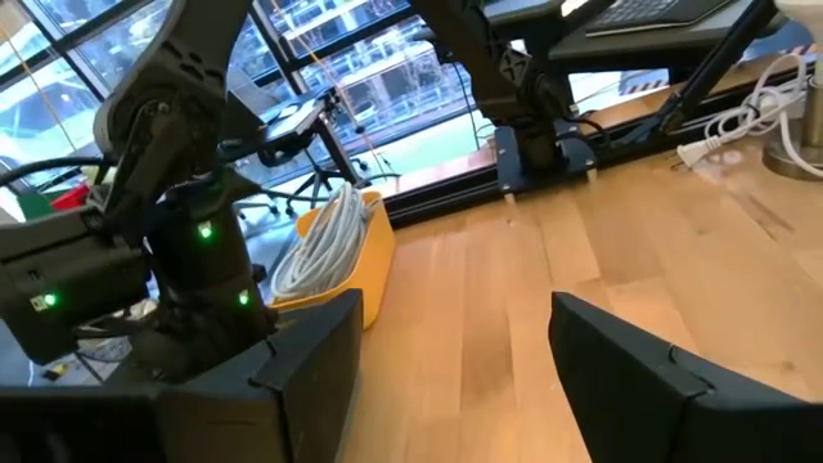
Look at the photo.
measured fingertip distance to the yellow bin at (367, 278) (centimetres):
36.1
